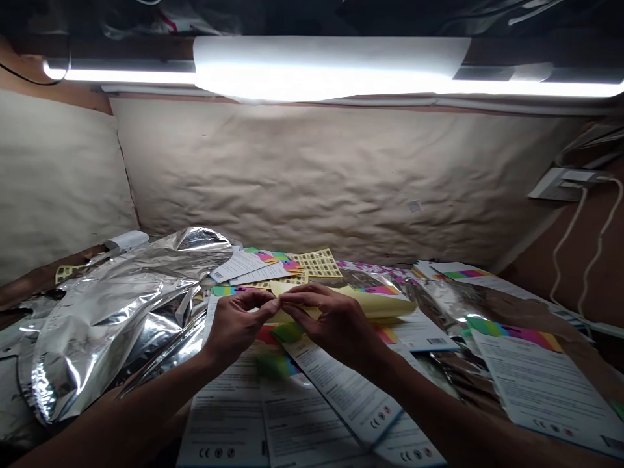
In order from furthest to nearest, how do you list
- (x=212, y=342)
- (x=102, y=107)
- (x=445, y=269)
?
(x=445, y=269) > (x=102, y=107) > (x=212, y=342)

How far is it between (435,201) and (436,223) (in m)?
0.088

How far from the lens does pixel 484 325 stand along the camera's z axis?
497mm

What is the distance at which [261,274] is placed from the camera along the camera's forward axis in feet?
1.744

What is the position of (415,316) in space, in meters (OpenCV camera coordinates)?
(0.213, 0.235, 0.510)

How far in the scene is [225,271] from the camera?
0.503 m

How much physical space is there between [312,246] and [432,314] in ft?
1.191

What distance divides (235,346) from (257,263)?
0.343 m

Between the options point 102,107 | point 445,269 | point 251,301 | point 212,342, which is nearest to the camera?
point 212,342

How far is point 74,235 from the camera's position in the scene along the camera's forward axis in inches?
15.45

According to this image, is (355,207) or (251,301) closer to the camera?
(251,301)

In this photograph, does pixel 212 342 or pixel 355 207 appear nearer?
pixel 212 342

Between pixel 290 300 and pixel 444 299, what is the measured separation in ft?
1.560

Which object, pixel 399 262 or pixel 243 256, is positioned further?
pixel 399 262

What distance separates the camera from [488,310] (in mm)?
561

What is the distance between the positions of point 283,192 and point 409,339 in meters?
0.522

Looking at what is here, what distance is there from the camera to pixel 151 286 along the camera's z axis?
1.338 feet

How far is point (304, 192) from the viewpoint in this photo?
59.8 cm

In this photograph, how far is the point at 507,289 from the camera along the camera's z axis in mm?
643

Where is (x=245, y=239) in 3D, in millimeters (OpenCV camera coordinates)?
(-229, 27, 673)

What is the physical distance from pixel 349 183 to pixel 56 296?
0.786 metres

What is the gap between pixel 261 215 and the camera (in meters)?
0.627

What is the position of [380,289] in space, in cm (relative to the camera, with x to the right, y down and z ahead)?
(16.9, 19.3, 59.6)
